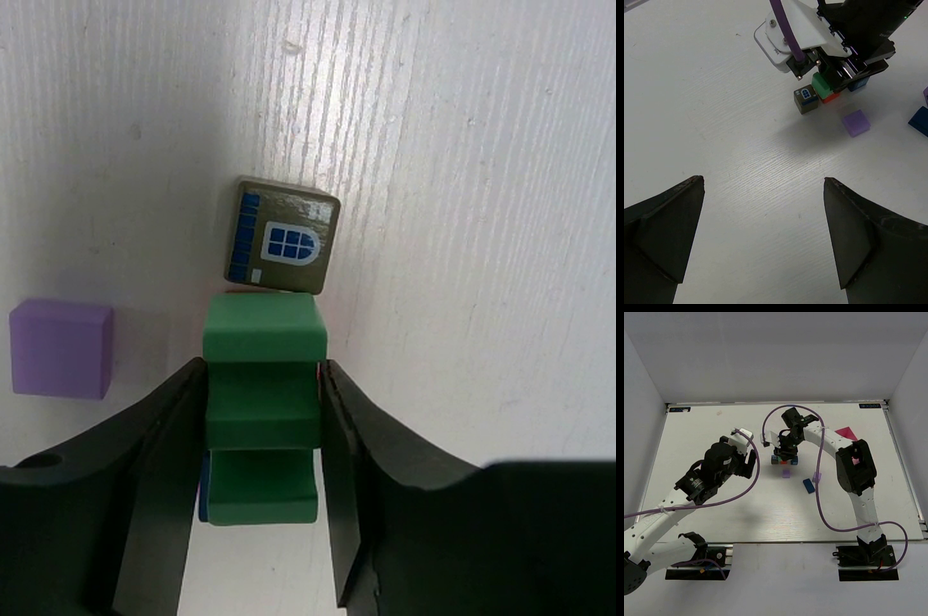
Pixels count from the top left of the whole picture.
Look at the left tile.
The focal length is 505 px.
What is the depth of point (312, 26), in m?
0.152
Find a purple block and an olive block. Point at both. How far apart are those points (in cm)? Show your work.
Purple block: pixel (62, 348), depth ≈ 16.4 cm
Olive block: pixel (283, 244), depth ≈ 14.4 cm
Difference in the image plane ≈ 7.9 cm
Depth difference = 16.4 - 14.4 = 2.0 cm
Distance = √(difference in the image plane² + depth difference²) = √(7.9² + 2.0²) = 8.1 cm
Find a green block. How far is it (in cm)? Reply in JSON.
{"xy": [263, 411], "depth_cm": 12.8}
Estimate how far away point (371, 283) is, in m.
0.181
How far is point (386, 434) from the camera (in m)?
0.090
